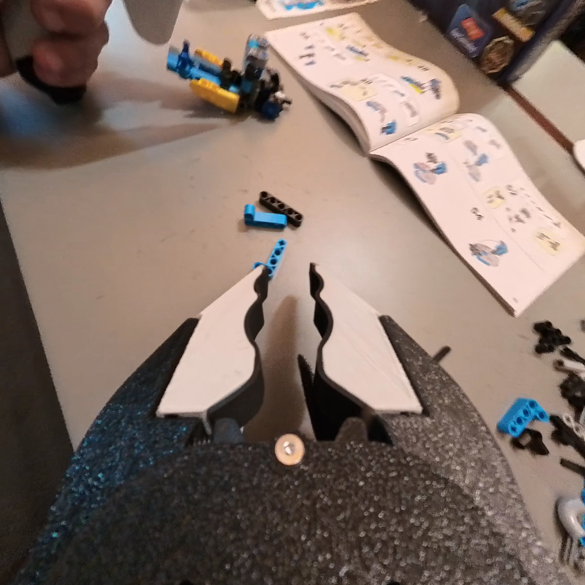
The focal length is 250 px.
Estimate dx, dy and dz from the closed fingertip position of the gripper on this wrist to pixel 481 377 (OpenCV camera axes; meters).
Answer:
(0.134, 0.075, 0.020)

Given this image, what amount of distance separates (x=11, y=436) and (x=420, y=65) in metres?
0.43

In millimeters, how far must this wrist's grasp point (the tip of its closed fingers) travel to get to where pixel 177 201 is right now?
107

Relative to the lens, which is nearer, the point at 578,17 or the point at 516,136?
the point at 516,136

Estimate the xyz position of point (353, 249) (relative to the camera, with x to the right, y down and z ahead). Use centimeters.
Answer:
(4.8, -3.4, 19.4)

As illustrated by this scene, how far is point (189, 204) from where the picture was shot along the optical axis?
0.19 meters

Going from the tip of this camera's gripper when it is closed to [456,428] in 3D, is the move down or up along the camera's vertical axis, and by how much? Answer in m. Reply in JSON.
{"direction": "down", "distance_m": 0.048}

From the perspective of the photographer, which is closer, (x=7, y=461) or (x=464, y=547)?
(x=464, y=547)

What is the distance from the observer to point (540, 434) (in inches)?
6.13

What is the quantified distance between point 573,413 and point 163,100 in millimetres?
404

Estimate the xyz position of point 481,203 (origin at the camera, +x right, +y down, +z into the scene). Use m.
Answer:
(0.170, -0.080, 0.221)

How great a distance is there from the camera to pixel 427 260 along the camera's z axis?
0.20 metres

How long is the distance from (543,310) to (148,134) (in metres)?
0.35

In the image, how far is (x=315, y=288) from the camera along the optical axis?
128 mm

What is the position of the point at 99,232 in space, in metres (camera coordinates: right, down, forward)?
(-0.133, -0.041, 0.169)

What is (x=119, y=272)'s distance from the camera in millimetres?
162

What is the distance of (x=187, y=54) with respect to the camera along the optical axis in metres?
0.19

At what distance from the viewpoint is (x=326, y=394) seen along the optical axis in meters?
0.07

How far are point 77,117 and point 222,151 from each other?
0.12m

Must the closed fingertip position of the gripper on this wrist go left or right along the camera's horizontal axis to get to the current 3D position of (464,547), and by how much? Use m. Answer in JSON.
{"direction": "right", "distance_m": 0.028}

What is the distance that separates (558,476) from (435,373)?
0.18 m

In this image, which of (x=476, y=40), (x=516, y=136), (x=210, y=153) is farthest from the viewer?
(x=476, y=40)

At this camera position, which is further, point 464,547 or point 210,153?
point 210,153

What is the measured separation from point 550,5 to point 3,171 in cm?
49.0

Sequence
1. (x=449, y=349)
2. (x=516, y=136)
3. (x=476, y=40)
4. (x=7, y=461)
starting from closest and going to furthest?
(x=7, y=461) → (x=449, y=349) → (x=516, y=136) → (x=476, y=40)

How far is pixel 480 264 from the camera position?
0.662 ft

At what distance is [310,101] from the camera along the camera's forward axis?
0.797ft
